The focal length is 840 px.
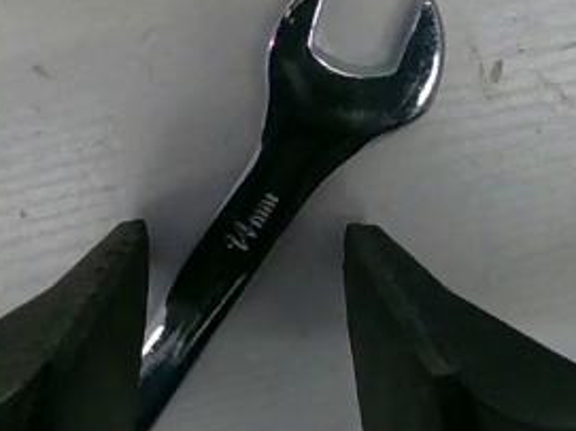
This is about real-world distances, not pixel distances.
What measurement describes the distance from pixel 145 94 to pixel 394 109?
0.139 ft

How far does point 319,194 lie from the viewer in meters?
0.149

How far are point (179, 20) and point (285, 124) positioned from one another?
2.5 cm

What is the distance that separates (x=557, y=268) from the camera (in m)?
0.155

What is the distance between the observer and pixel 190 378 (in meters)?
0.164

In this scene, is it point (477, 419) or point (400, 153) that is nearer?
point (477, 419)

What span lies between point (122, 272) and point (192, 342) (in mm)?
39

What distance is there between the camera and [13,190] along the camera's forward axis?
14.8 cm

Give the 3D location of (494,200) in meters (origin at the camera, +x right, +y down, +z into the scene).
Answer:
(0.036, -0.003, 0.150)

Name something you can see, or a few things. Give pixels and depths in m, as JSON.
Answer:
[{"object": "small wrench", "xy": [343, 105], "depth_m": 0.141}]

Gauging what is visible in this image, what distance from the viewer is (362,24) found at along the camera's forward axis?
0.136m

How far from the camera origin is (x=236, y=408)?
16.7cm

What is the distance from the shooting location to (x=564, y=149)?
14.6 cm

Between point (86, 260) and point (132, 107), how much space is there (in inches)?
1.12

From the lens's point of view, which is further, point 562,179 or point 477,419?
point 562,179

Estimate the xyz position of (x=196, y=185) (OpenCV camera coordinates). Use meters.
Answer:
(-0.016, -0.005, 0.147)

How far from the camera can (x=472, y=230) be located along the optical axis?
15.2cm
